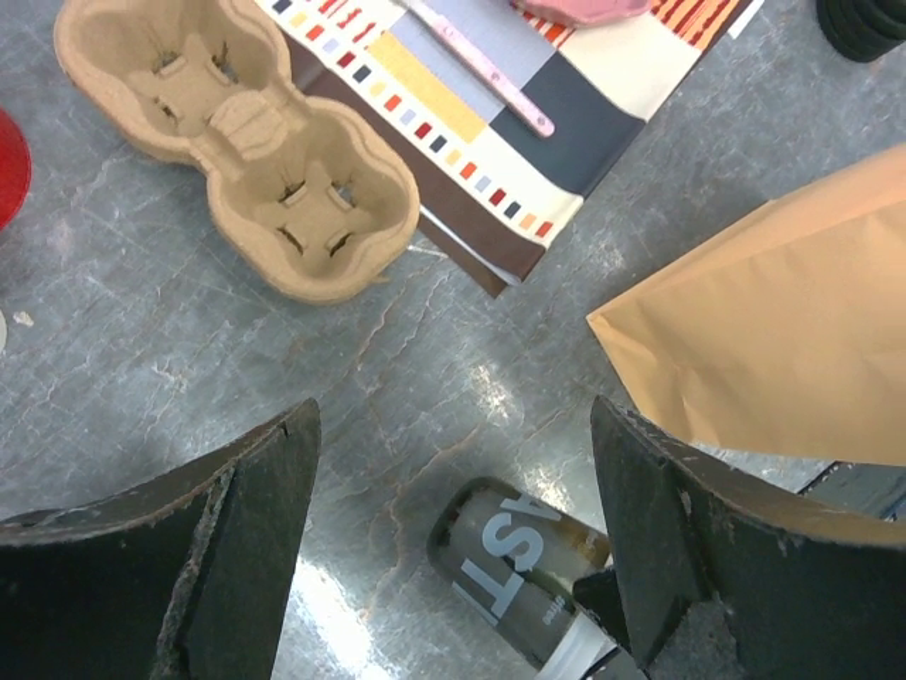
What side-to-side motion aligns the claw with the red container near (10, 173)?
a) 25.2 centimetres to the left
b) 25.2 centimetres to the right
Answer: a
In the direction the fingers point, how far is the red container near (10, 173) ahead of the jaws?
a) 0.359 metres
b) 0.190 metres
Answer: b
